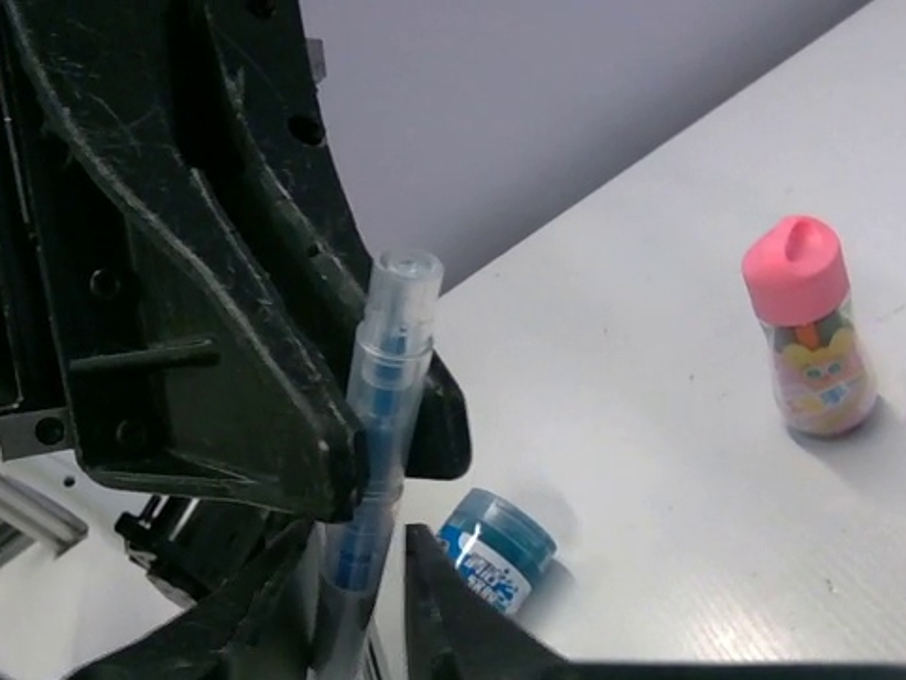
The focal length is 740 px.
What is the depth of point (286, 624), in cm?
10.7
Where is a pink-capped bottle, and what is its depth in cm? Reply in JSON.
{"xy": [794, 271], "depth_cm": 33.0}
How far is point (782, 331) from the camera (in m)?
0.36
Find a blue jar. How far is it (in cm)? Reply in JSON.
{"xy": [497, 545], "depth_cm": 41.5}
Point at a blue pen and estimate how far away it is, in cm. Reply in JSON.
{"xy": [393, 352], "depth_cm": 9.6}
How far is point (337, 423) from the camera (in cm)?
9.6
